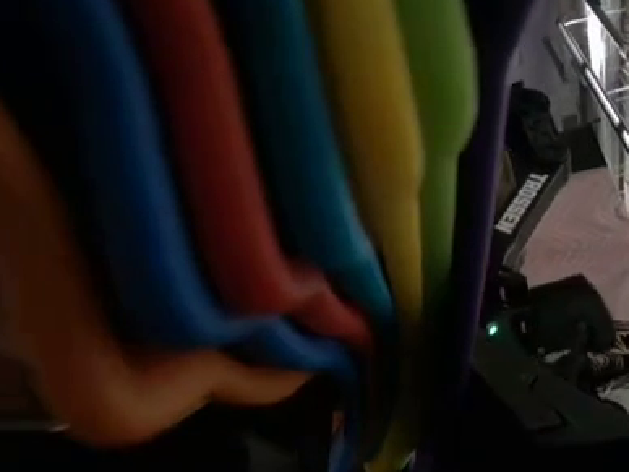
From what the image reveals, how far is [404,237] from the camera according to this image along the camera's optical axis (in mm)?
64

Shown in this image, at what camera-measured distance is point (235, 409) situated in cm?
6.2

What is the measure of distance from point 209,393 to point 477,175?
4.1 centimetres

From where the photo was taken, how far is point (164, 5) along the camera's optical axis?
0.152 feet

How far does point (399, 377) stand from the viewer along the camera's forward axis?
0.261 ft

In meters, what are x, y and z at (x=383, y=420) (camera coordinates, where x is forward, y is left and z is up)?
(0.084, -0.011, -0.030)

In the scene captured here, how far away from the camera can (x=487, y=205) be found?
6.6cm

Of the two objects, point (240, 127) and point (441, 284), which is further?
point (441, 284)

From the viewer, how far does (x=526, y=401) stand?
2.55 inches

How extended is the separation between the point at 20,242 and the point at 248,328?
2.4 centimetres

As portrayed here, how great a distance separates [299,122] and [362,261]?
0.76 inches

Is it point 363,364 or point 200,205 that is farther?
point 363,364

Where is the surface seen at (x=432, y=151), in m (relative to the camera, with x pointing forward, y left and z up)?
(0.060, -0.014, 0.010)

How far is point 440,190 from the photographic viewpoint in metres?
0.064

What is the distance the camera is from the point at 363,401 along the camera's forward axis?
7.9 cm

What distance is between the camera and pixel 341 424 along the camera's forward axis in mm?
80

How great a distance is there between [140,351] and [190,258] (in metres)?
0.011

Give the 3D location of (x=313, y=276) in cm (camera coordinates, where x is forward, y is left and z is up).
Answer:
(6.1, 0.0, -0.5)
